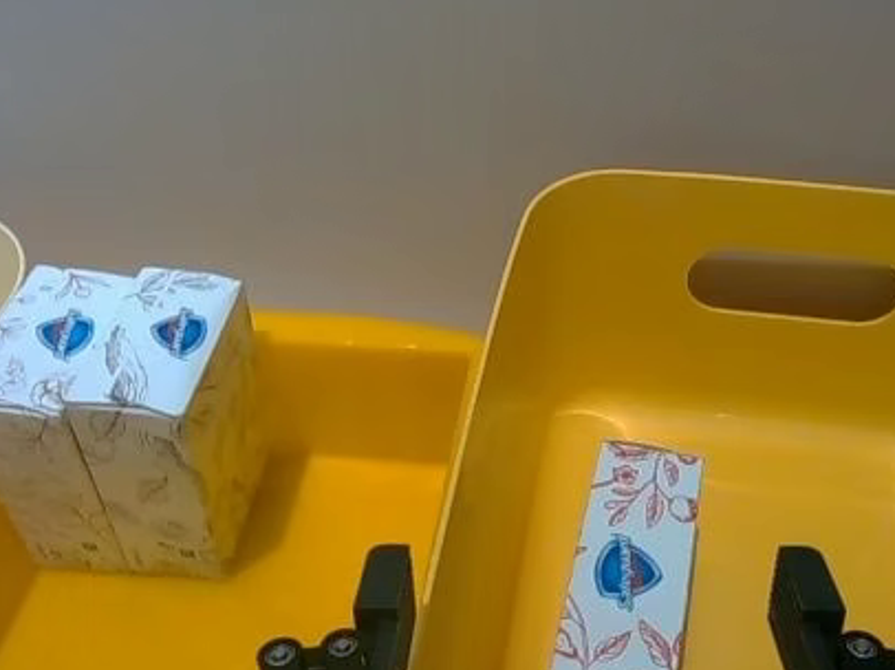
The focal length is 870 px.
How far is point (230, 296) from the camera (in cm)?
28.1
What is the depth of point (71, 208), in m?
0.369
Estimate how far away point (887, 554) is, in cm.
34.1
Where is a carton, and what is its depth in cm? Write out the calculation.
Location: (618, 649)
Opposite edges: (566, 591), (686, 609)
Size in pixels = sqrt((686 - 566)**2 + (609 - 591)**2) = 121 px
Physical size ~ 3.5 cm
Distance from the camera = focal length * physical size / size in pixels = 870 * 3.5 / 121 = 25.2 cm
